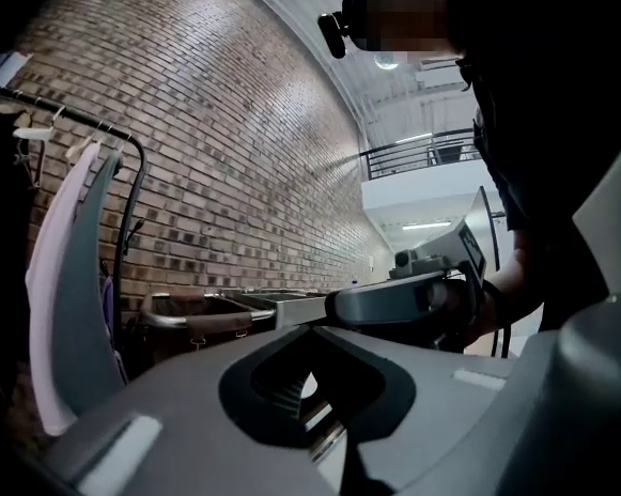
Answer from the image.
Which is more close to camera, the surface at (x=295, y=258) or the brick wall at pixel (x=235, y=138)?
brick wall at pixel (x=235, y=138)
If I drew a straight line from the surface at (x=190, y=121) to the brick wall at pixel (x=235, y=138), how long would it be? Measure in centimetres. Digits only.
29.1
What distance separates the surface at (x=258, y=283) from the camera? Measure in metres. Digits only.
0.929
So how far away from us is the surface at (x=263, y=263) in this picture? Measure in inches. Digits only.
38.5
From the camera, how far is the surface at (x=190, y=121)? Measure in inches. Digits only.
23.6
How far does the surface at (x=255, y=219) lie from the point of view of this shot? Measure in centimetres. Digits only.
95.2
